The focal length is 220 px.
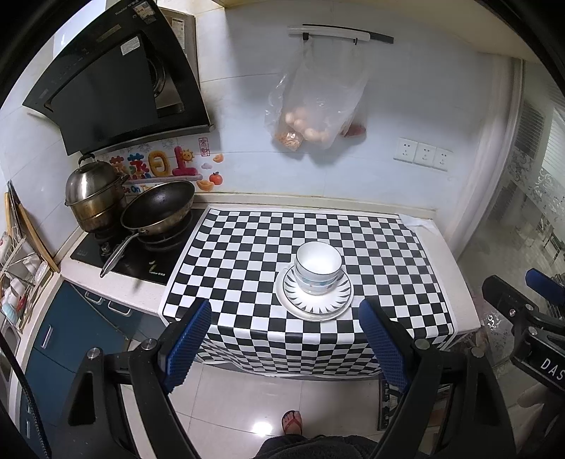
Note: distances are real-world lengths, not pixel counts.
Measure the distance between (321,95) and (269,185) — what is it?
0.408 meters

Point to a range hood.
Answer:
(113, 81)

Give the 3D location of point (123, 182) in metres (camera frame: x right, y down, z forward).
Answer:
(-0.671, -0.236, 0.700)

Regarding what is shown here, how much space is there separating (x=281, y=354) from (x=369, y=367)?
0.307m

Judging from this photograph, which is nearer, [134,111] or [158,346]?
[158,346]

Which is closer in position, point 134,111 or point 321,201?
point 134,111

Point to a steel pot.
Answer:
(93, 196)

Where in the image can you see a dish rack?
(17, 275)

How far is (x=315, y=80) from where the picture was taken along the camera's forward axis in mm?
501

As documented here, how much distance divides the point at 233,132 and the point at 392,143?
0.572 metres

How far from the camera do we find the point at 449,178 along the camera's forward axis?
2.227 ft

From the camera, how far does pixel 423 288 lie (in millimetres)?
554

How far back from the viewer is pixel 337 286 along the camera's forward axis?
1.811ft

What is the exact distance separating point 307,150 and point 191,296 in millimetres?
611

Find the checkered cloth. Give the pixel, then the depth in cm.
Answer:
(247, 254), 68.0 cm

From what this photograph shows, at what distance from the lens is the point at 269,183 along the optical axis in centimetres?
83.4

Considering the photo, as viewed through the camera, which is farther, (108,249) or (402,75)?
(108,249)

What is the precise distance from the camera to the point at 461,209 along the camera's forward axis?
2.082 ft

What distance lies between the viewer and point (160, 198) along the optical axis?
766 mm

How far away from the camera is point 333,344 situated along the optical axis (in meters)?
0.474

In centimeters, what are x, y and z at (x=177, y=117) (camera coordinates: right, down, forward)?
(-35.4, -40.6, 57.5)

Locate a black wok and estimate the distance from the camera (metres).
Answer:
(157,208), 0.758 metres

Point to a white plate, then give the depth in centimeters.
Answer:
[314,305], 50.8 centimeters
